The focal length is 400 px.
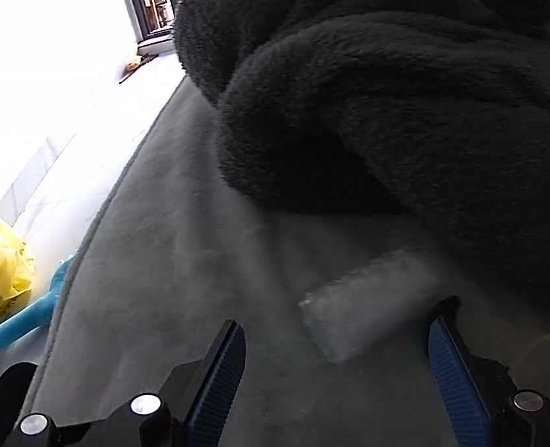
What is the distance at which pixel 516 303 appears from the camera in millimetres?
186

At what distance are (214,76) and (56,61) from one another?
1505 mm

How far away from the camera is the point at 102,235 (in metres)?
0.30

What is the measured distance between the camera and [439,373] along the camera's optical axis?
10.1 cm

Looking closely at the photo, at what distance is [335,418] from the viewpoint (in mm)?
162

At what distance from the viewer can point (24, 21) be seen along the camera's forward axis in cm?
116.4

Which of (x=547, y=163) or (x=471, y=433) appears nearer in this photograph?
(x=471, y=433)

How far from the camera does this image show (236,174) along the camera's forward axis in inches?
9.82

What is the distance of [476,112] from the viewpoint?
0.16m

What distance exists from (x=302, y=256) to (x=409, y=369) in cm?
9.3

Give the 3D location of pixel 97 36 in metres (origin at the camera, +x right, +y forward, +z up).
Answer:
(-0.894, 1.673, 0.888)

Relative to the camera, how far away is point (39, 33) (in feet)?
4.14

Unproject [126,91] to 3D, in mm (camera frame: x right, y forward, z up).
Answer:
(-712, 1727, 605)

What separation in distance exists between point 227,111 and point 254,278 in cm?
9.6

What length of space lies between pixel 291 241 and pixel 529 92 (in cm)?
16.5

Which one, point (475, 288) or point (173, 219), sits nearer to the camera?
point (475, 288)

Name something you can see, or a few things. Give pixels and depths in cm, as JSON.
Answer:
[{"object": "dark fleece blanket", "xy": [535, 132], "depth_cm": 15.9}, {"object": "bubble-wrap roll", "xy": [368, 306], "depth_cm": 17.5}]

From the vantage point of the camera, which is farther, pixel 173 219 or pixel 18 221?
pixel 18 221
